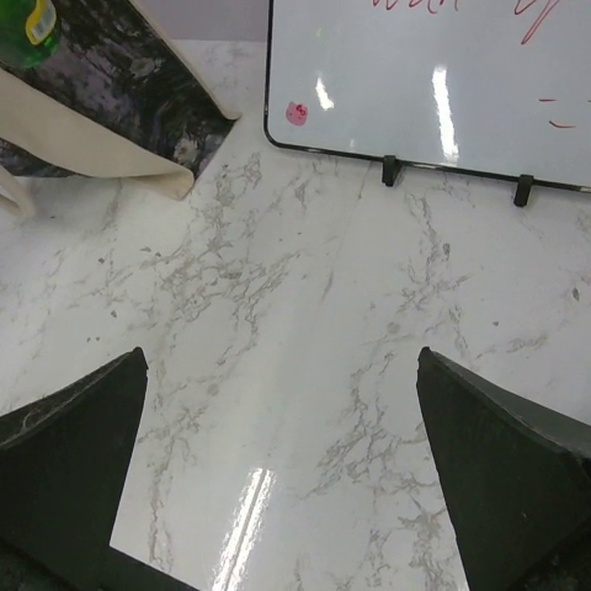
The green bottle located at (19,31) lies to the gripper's left.
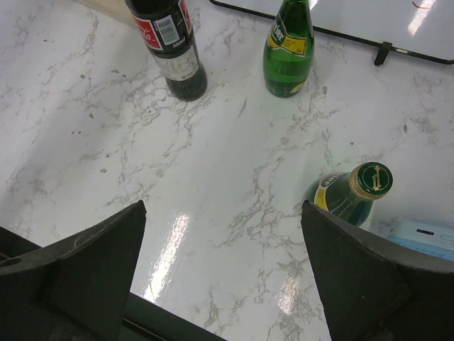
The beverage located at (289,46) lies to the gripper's right.
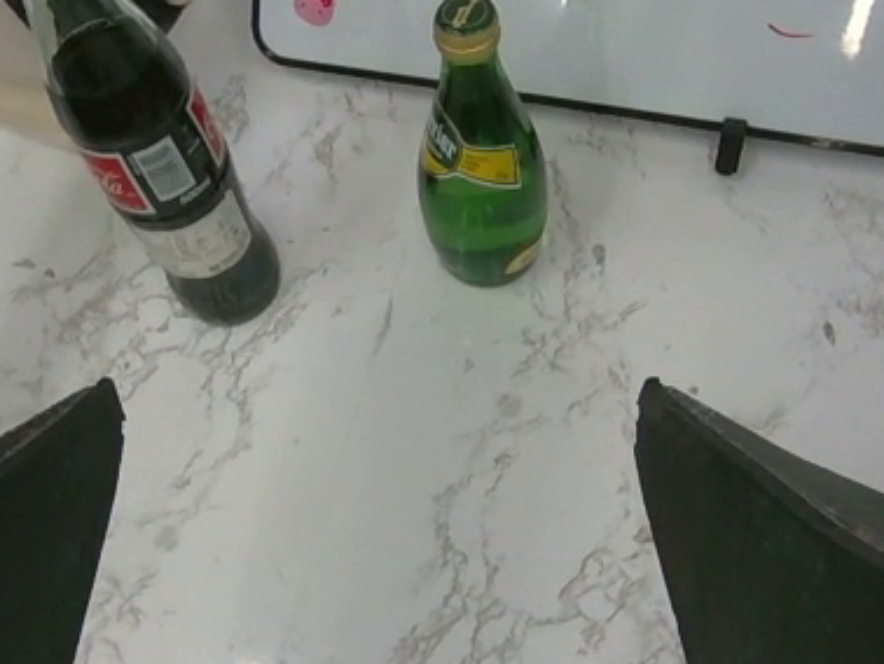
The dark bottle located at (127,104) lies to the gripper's left.
